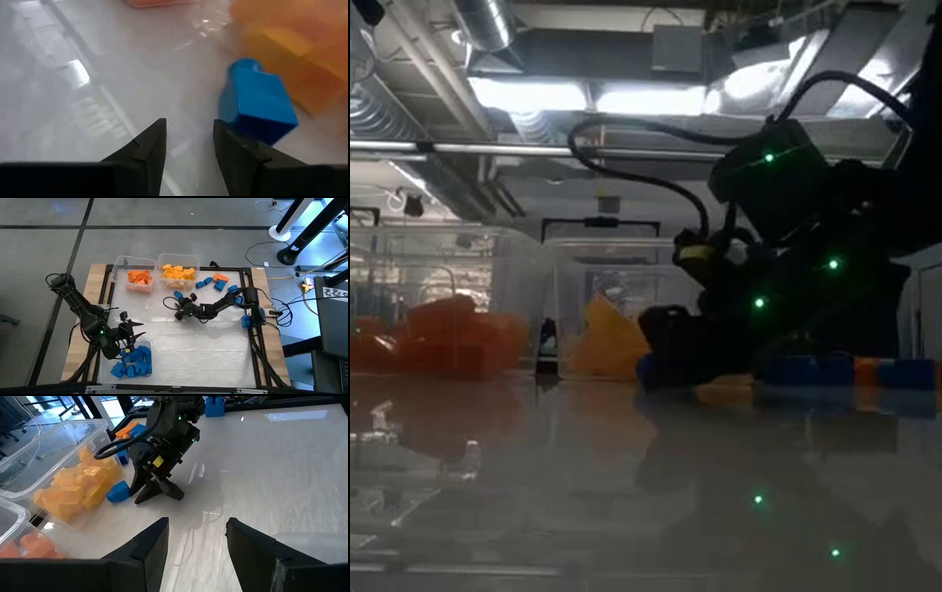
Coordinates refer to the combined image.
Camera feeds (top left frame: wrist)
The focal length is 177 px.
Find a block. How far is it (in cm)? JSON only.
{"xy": [258, 106], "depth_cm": 9.0}
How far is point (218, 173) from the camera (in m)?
0.099
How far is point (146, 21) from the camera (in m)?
0.205
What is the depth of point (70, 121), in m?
0.110
